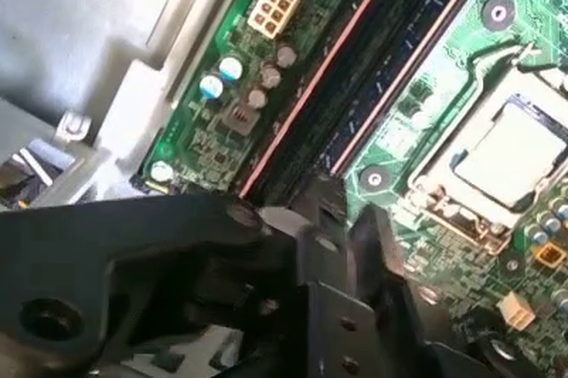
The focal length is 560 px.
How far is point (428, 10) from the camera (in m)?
0.176
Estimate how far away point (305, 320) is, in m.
0.089
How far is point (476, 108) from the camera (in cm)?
21.0
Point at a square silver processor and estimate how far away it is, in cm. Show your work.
Pixel: (520, 135)
Endpoints: (438, 218), (561, 93)
Span in the image = √((561 − 438)² + (218 − 93)²) = 175 px
Real span ≈ 6.6 cm
Distance from the camera = focal length × real span / span in the image = 560 × 6.6 / 175 = 21.1 cm
